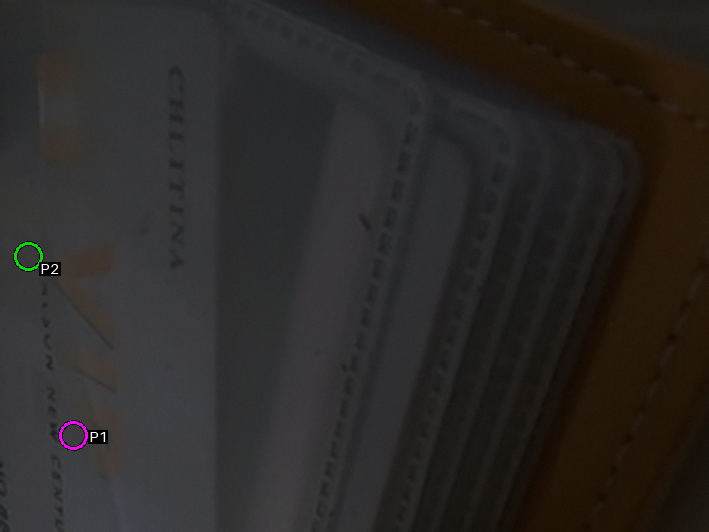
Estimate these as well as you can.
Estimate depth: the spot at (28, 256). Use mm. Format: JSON {"value_mm": 114}
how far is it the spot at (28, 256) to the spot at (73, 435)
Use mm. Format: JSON {"value_mm": 21}
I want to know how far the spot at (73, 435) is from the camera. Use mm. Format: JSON {"value_mm": 114}
